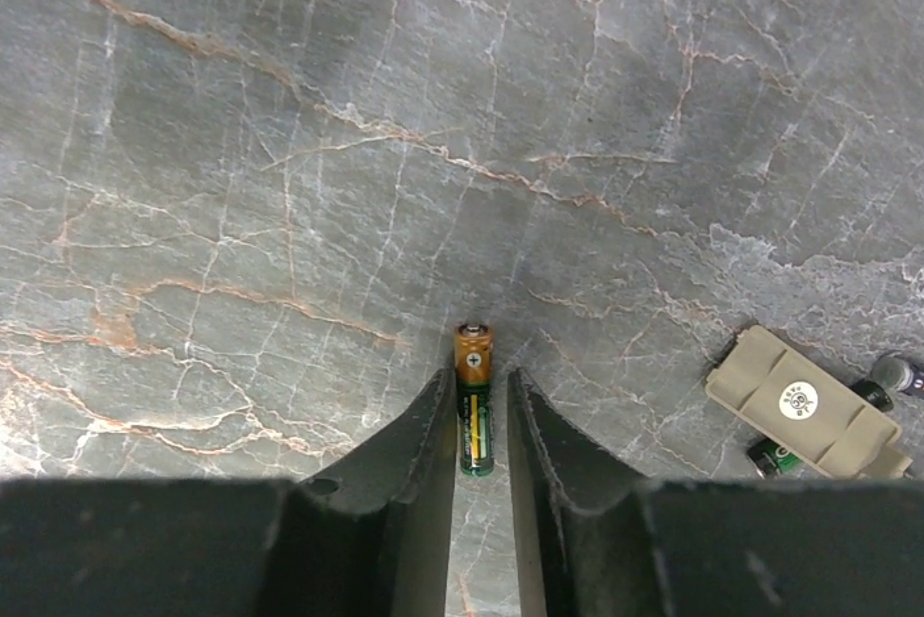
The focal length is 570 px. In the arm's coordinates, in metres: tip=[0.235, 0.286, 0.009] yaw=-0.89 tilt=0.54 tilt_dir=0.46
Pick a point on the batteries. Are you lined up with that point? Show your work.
Batteries: at (473, 404)
Going straight down, the gripper lands at: (481, 377)
Offset right in the picture ≈ -0.002 m
Offset up in the picture ≈ -0.007 m
Picture right, in the arm's axes = (cos(yaw), sin(yaw)) = (cos(-0.89), sin(-0.89)) = (0.629, -0.777)
Picture up, in the arm's axes = (-sin(yaw), cos(yaw)) = (0.777, 0.629)
Move = offset right · picture right + offset up · picture up = -0.002 · (0.629, -0.777) + (-0.007) · (0.777, 0.629) = (-0.007, -0.003) m
New position = tip + move = (0.235, 0.286) + (-0.007, -0.003) = (0.228, 0.283) m
Length of the move = √((-0.007)² + (-0.003)²) = 0.008 m
Lined up (within 0.02 m)? 0.008 < 0.02, so yes
